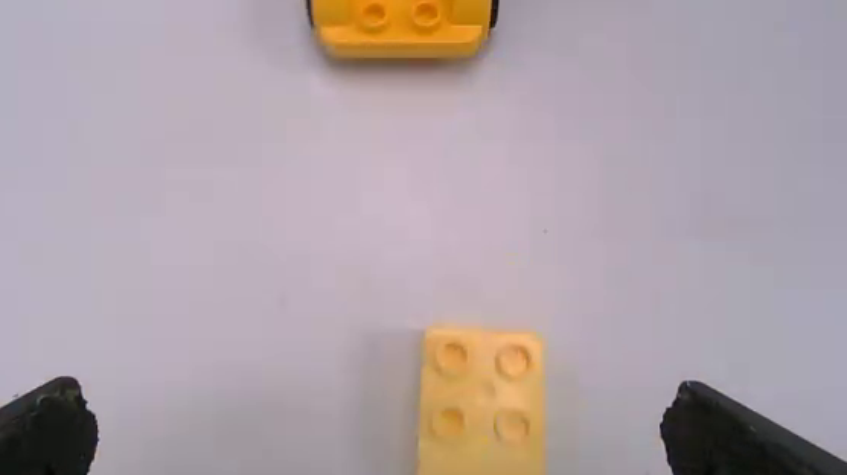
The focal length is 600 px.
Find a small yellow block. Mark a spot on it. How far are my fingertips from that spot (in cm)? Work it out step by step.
Where the fingertips would meet: at (375, 413), depth ≈ 9.5 cm
Small yellow block: at (483, 411), depth ≈ 15.4 cm
Ahead = object depth − fingertip depth = 15.4 − 9.5 = 5.9 cm
Right of the fingertips ≈ 2.8 cm
Down from the fingertips ≈ 2.1 cm
Distance = √(ahead² + right² + down²) = √(5.9² + 2.8² + 2.1²) = 6.9 cm
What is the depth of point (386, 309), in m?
0.183
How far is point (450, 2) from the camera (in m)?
0.187
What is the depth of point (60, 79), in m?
0.214
